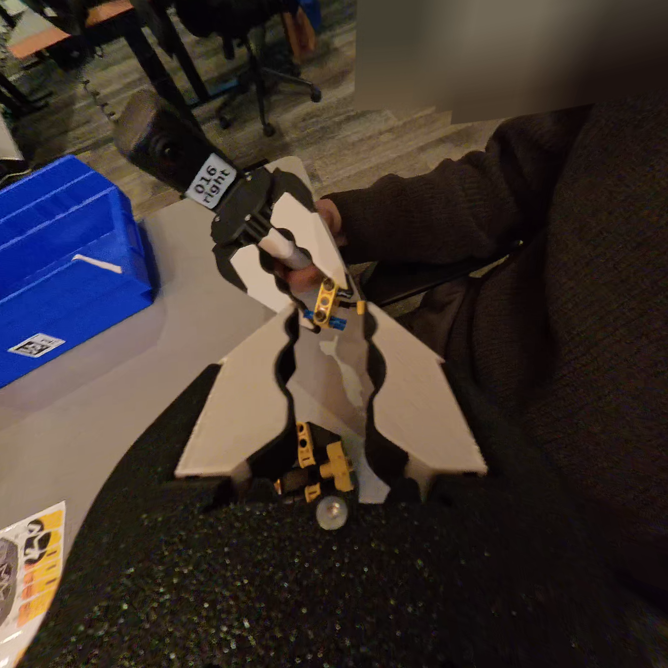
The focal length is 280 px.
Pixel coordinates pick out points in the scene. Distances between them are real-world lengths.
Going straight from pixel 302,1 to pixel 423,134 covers 34.9 in.
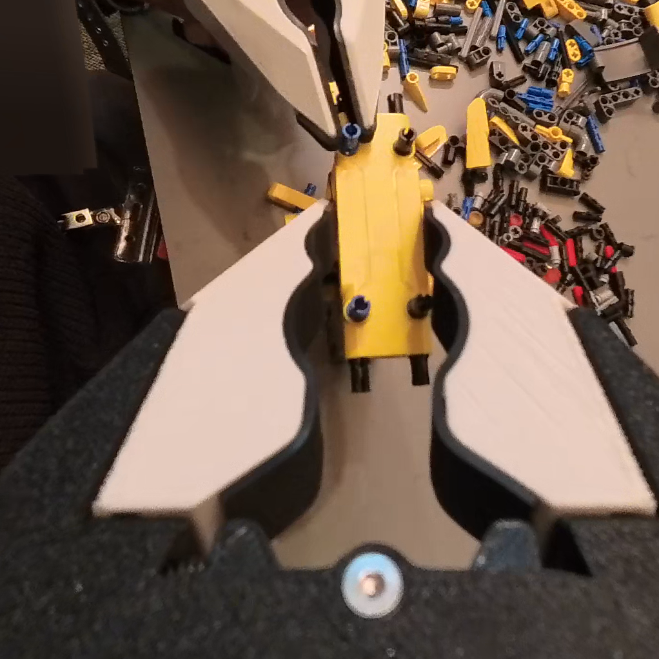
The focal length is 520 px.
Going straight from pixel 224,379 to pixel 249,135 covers 8.9 in.
